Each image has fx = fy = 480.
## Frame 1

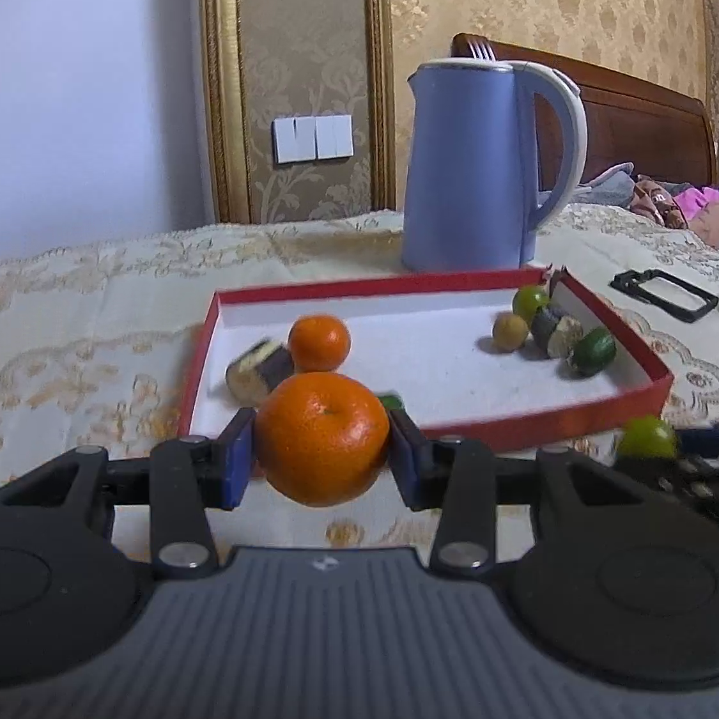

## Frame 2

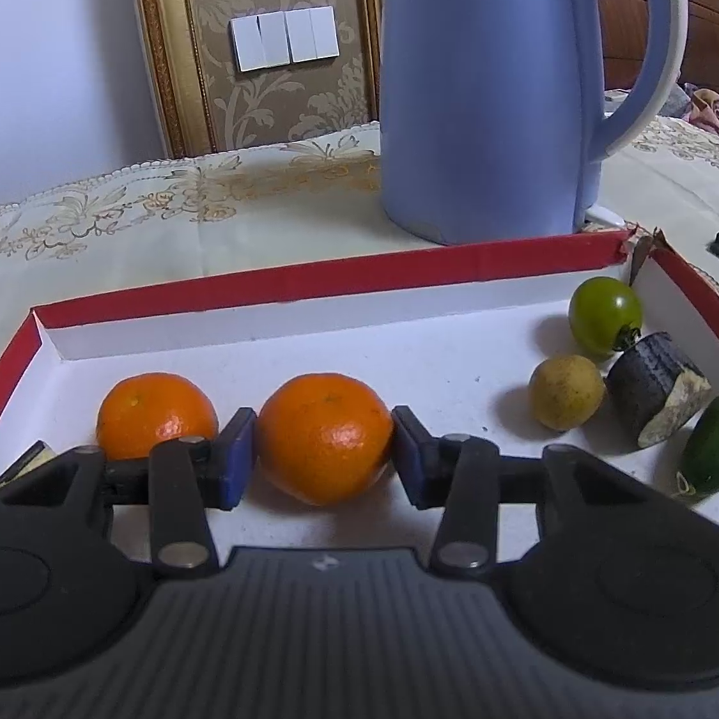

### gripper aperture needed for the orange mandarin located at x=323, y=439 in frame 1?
Roughly 3.9 cm.

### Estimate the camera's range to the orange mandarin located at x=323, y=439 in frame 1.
Somewhere near 12.7 cm.

